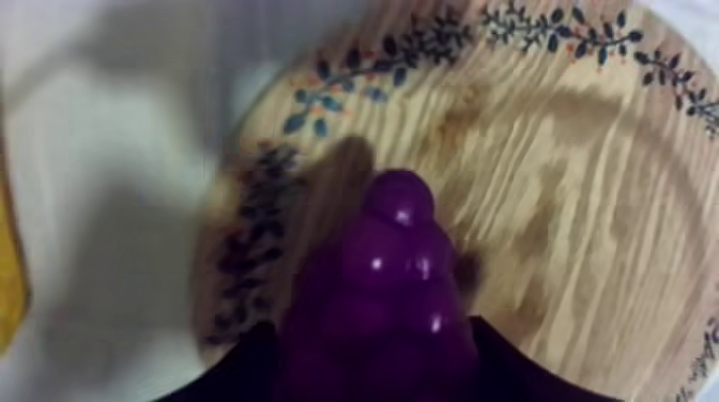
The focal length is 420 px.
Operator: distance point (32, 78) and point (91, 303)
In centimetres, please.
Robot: I get 13.0 cm.
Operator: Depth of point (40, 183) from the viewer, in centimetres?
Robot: I'd say 17.4 cm.
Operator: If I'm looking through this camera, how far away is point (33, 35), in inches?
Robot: 6.0 in from the camera.
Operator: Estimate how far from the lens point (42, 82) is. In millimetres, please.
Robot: 160 mm, roughly.
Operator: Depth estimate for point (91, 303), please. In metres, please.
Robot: Estimated at 0.197 m.
